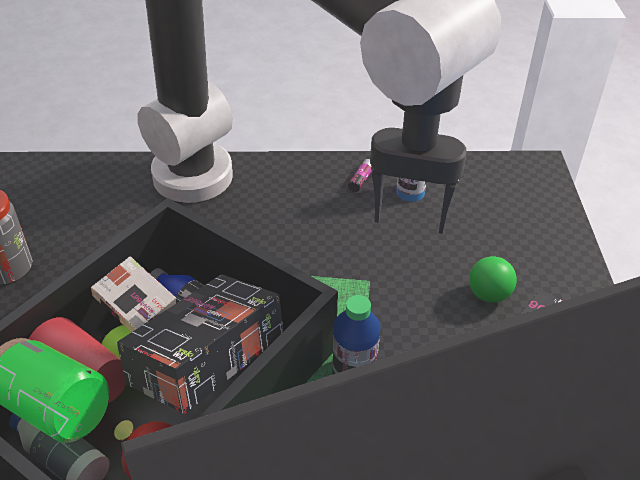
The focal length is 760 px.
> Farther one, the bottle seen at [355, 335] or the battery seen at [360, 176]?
the battery
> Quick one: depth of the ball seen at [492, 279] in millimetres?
about 1071 mm
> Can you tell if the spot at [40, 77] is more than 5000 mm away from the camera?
no
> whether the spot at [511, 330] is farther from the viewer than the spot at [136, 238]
no
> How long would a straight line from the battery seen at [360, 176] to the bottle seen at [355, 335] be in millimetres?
about 422 mm
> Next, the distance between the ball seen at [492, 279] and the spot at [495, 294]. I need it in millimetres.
about 23 mm
